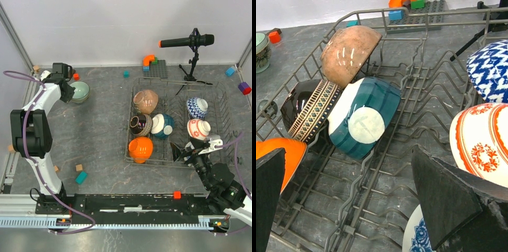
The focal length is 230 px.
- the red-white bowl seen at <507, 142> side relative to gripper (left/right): Right
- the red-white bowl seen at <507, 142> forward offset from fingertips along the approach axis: 34 mm
